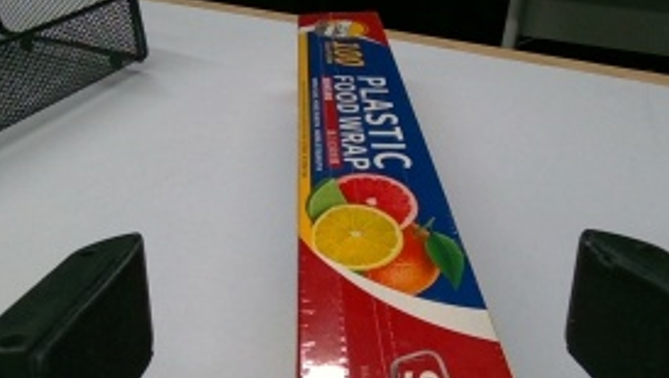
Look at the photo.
### What's the z-distance of pixel (194, 96) from the camera? Tell me briefly.
It's 38.4cm away.

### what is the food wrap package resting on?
The food wrap package is on the table.

### farther from camera: pixel (631, 10) than the box at (382, 296)? Yes or no?
Yes.

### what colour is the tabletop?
White

### Roughly how far is pixel (179, 74) from pixel (252, 137) in the actual scene? Tell me briefly.
The distance is about 12.0cm.

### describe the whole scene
A long, colourful box of plastic food wrap with citrus fruit printed on it lies on a white table between two black gripper fingers. Part of a black mesh basket or tray shows at the upper left. The background past the table edge is mostly dark.

### Range to pixel (252, 137)? Tell me briefly.
It's 33.6cm away.

